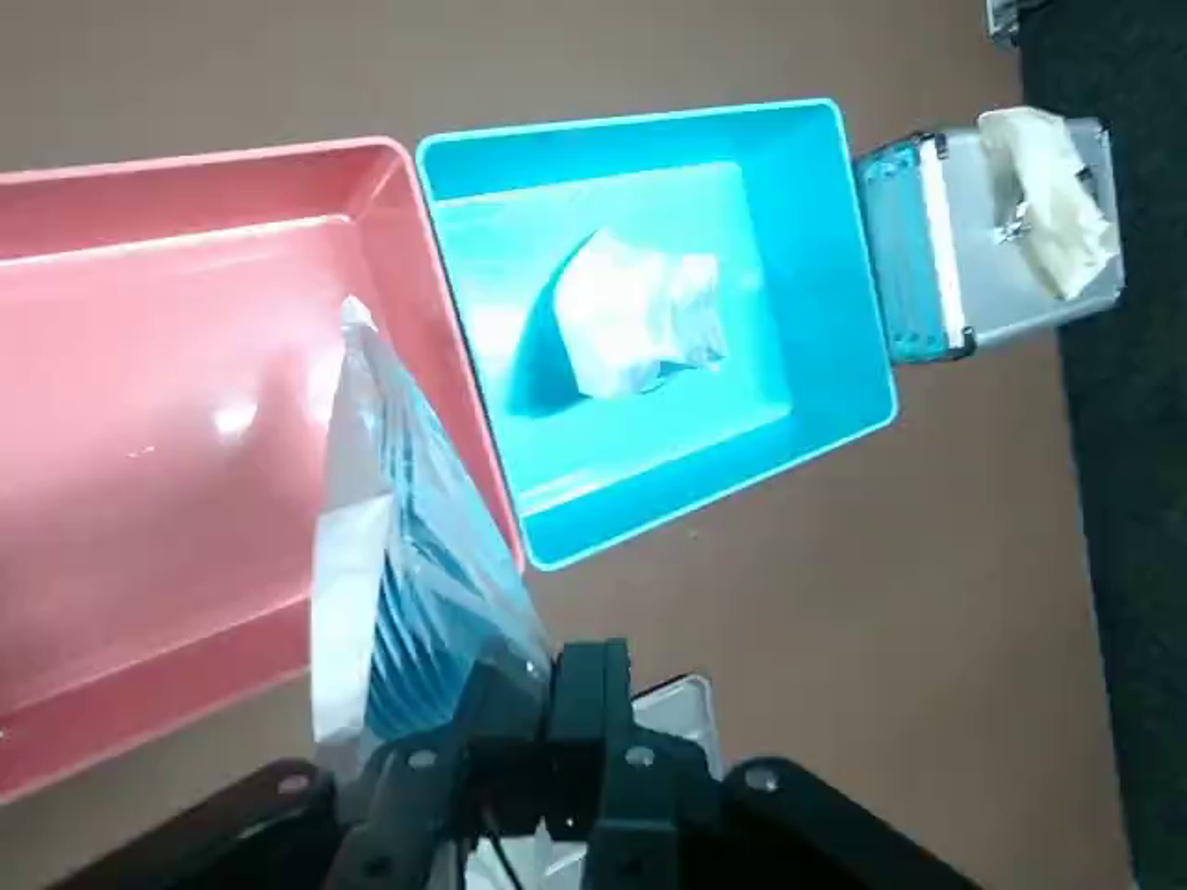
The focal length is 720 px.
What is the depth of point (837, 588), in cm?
66.3
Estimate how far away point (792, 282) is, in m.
0.591
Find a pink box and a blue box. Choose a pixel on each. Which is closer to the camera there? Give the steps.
Pink box: at (175, 288), depth ≈ 39.8 cm
Blue box: at (744, 184), depth ≈ 60.0 cm
Depths: 39.8 < 60.0
Answer: pink box
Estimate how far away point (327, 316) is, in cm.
43.8
